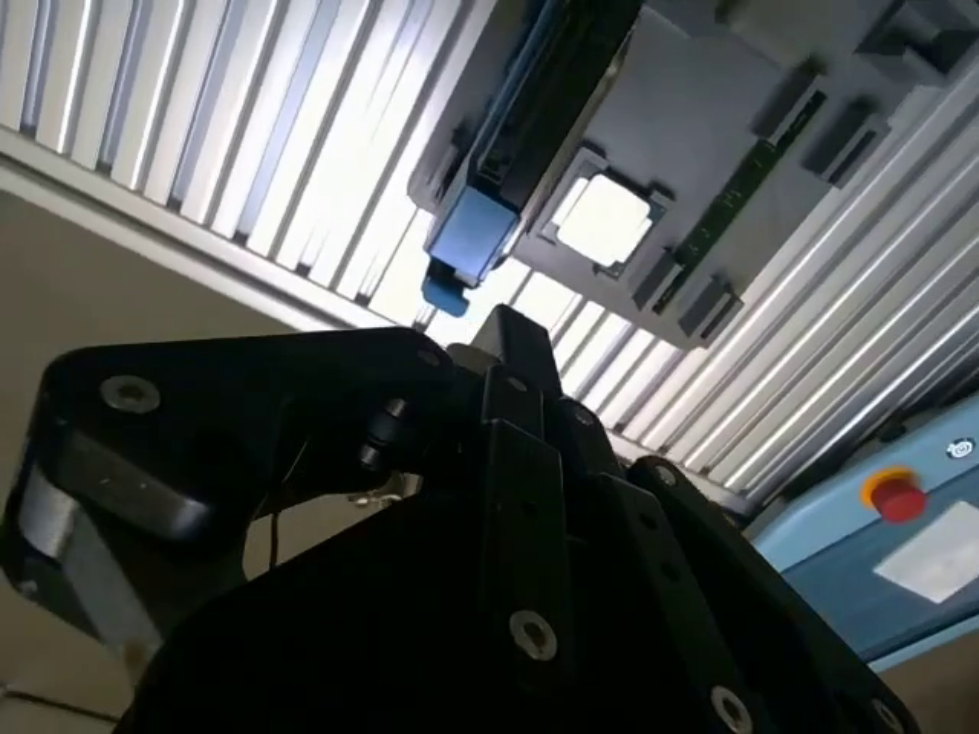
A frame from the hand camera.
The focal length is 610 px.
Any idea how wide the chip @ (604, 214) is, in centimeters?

Approx. 4.3 centimeters

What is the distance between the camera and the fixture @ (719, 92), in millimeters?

Approx. 310 millimeters

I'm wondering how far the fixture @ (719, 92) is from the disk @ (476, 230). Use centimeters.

Approx. 19.6 centimeters

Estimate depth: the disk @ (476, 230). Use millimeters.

Approx. 193 millimeters

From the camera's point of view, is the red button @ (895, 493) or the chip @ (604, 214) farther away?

The red button

